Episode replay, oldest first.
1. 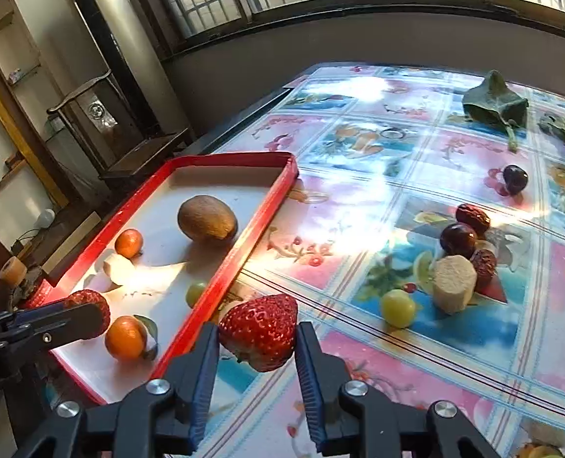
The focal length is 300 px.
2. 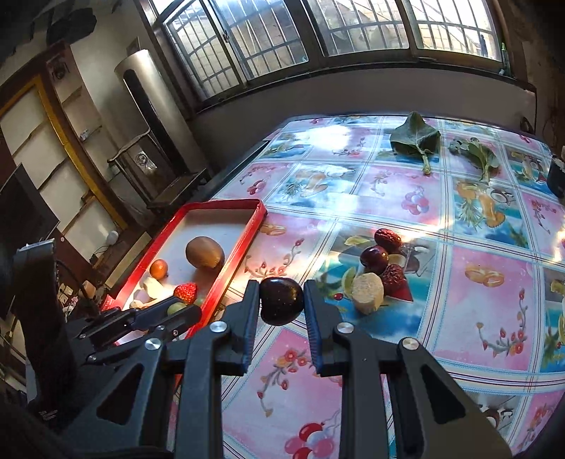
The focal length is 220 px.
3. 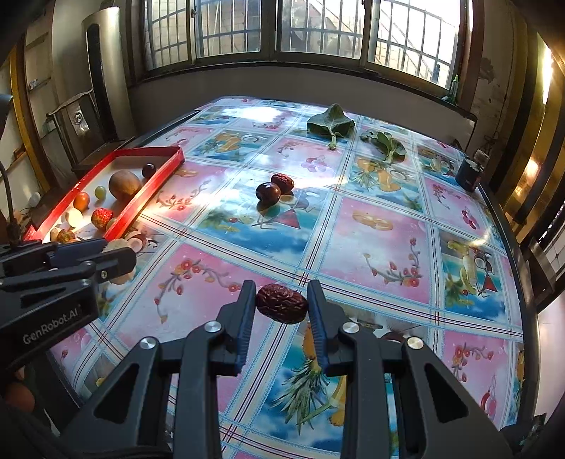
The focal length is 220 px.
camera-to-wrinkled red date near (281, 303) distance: 10.9 centimetres
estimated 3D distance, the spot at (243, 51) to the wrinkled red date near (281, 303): 171.9 centimetres
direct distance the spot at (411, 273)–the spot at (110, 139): 204.1 centimetres
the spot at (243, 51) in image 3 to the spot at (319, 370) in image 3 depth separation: 101.2 centimetres
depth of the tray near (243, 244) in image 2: 27.2 centimetres
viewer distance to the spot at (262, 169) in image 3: 31.2 centimetres
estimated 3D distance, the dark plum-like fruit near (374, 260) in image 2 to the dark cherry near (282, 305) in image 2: 12.2 centimetres
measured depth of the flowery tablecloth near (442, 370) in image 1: 14.5 centimetres
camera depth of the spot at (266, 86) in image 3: 111.5 centimetres
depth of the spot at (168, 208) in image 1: 35.1 centimetres
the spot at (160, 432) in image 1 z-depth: 5.9 centimetres
